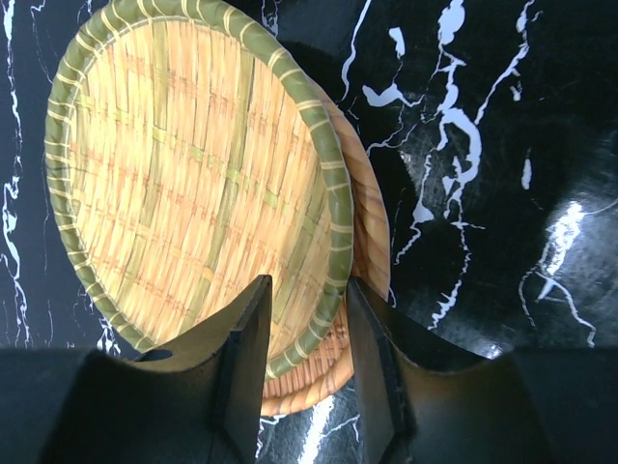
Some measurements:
Which of the two, pixel 544,37 or pixel 245,200, is further from the camera?
Options: pixel 245,200 | pixel 544,37
pixel 245,200
Less than 0.05 m between the lens and pixel 153,358?
Options: Yes | No
No
Camera distance of pixel 302,187?
Options: 0.089 m | 0.150 m
0.150 m
closest to cam between pixel 91,238 and pixel 220,24?
Options: pixel 91,238 | pixel 220,24
pixel 220,24
How far back from the lens is pixel 375,61?
Options: 0.151 m | 0.220 m | 0.322 m
0.151 m
In three-dimensional space, how far apart are pixel 245,200 and pixel 302,187?
0.030 m.
In three-dimensional space, how far apart are pixel 220,24 and pixel 375,61?
Options: 0.014 m | 0.030 m | 0.061 m
0.061 m
